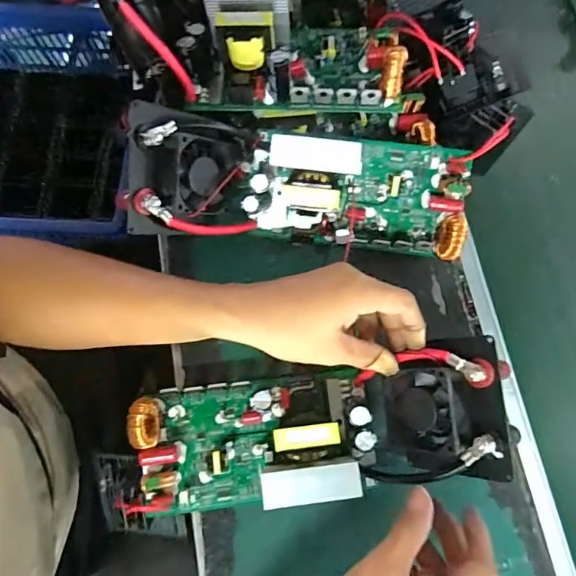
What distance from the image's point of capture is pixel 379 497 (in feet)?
1.223

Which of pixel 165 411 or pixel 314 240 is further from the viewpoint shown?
pixel 314 240

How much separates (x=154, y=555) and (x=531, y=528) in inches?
14.30

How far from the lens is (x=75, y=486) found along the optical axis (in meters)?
0.488

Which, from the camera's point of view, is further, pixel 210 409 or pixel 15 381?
pixel 15 381

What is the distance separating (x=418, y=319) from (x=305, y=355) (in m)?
0.087

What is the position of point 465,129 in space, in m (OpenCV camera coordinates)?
(0.171, -0.153, 0.443)

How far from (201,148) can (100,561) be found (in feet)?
1.385

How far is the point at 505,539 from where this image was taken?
0.360m

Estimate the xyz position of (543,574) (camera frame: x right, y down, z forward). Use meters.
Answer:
(0.197, 0.221, 0.355)

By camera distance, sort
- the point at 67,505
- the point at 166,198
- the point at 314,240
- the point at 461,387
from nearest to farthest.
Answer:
1. the point at 461,387
2. the point at 166,198
3. the point at 314,240
4. the point at 67,505

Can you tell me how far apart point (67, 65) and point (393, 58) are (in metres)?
0.988

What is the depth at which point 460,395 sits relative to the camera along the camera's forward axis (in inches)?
13.18

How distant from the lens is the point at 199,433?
1.258 feet

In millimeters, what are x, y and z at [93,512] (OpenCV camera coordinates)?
(-206, 238, 488)

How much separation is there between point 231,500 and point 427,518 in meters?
0.153

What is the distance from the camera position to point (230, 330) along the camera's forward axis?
0.319 metres

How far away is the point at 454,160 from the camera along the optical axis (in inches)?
15.45

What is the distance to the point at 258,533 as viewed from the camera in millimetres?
375

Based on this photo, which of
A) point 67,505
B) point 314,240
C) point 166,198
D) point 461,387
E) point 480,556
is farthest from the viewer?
point 67,505

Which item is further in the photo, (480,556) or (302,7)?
(302,7)

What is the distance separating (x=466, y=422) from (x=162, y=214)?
275mm

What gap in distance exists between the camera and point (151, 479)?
360mm
